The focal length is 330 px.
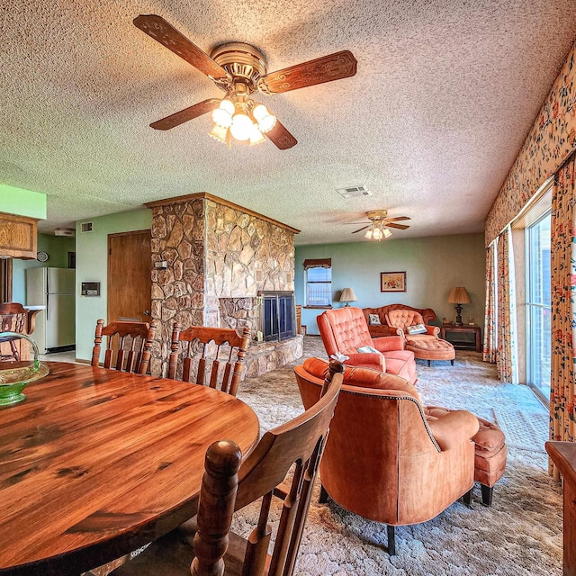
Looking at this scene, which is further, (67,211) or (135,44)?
(67,211)

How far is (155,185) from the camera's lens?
154 inches

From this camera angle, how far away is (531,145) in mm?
2619

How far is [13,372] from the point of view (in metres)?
1.34

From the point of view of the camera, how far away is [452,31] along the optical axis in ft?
5.25

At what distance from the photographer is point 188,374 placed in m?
1.83

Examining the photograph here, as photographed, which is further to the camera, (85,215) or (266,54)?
(85,215)

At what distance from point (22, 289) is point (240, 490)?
820 cm

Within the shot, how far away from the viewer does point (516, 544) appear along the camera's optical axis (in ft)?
5.18

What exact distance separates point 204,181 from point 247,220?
1.45 metres

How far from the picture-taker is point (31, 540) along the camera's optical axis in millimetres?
585

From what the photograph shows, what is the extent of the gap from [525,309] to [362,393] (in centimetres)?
387

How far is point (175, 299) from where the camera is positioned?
4.49 meters

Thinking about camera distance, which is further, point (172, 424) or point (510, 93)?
point (510, 93)

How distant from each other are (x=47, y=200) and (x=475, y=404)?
5829mm

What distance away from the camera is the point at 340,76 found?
4.94 ft

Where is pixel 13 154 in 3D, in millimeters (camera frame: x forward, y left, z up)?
(2992, 2477, 1208)

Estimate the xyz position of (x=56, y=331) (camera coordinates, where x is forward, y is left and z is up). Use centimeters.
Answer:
(672, 470, -89)

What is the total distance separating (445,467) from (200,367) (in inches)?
52.4

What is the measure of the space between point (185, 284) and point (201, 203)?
108 cm

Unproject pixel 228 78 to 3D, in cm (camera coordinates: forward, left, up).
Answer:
(170, 31, 108)

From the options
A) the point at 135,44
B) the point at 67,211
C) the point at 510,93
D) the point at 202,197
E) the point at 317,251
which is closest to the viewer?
the point at 135,44

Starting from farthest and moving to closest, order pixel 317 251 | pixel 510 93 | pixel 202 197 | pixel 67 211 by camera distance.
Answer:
pixel 317 251 → pixel 67 211 → pixel 202 197 → pixel 510 93
